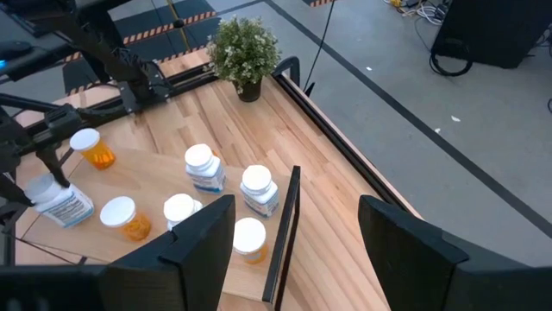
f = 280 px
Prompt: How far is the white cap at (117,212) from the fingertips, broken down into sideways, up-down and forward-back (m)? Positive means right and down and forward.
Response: [-0.222, 0.147, 0.229]

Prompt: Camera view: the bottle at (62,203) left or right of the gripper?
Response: left

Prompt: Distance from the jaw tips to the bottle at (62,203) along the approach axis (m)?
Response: 0.250

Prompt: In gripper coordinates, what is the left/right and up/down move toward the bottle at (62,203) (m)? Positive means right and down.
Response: [-0.312, 0.145]

